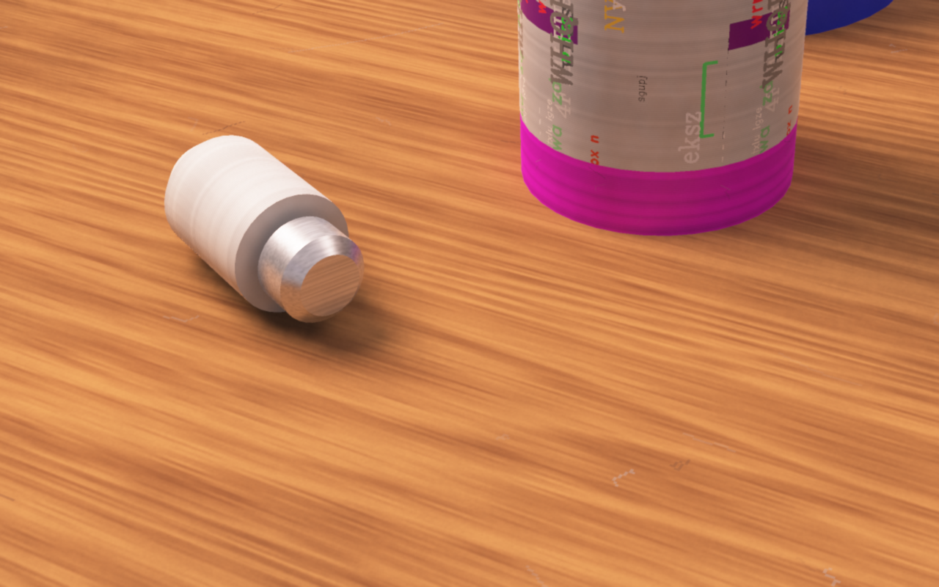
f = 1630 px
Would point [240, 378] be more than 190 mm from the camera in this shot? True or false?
True.
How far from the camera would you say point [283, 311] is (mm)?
316 mm.
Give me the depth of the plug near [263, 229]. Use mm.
304 mm.
